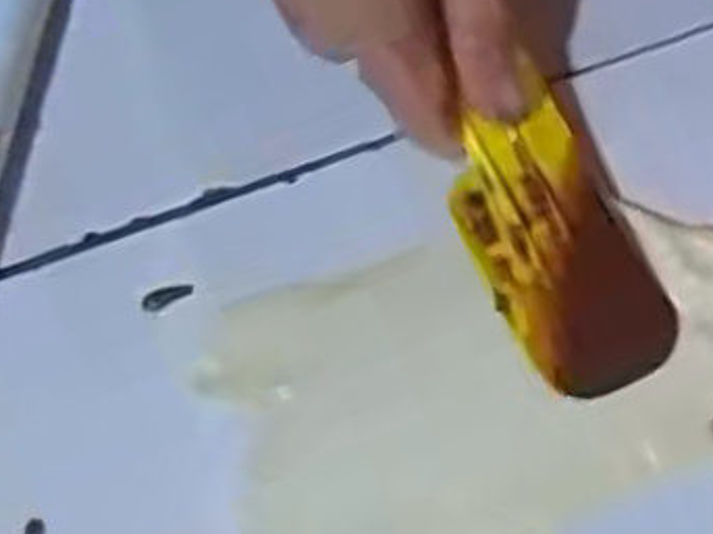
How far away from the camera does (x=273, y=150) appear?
0.562 metres

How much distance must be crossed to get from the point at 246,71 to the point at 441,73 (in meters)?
0.235

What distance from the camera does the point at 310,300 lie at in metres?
0.385

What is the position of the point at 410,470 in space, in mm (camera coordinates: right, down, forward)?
(15, 56, 367)

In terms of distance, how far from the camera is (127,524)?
38.1 cm

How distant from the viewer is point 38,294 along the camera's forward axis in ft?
1.293

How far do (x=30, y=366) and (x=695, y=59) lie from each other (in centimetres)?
21.0

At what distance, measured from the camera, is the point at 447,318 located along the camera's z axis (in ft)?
1.242

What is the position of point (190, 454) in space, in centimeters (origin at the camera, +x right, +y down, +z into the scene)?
(-4.6, 5.3, 38.6)

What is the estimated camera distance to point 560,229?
358 mm

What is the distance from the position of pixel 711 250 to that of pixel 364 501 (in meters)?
0.118

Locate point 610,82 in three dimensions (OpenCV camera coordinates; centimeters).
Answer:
(7.5, -5.4, 39.4)

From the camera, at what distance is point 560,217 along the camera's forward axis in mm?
358

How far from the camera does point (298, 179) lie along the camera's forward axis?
0.395 meters

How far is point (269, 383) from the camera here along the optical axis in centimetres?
37.6

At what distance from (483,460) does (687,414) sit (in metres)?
0.057

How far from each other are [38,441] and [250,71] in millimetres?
217
